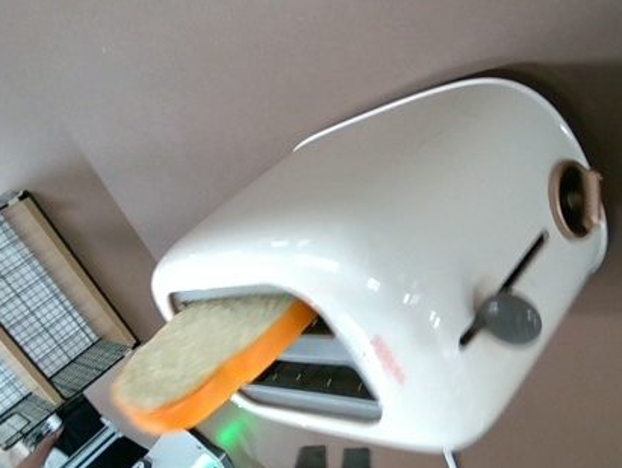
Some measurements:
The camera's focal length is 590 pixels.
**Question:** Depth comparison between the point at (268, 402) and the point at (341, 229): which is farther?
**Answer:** point at (268, 402)

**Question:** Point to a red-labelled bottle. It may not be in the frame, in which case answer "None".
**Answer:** None

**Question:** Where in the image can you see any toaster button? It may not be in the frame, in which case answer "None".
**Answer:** (510, 318)

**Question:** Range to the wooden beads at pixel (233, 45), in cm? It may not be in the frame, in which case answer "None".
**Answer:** None

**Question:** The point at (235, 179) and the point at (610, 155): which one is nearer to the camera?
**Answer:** point at (610, 155)

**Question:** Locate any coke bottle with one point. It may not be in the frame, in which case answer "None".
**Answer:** None

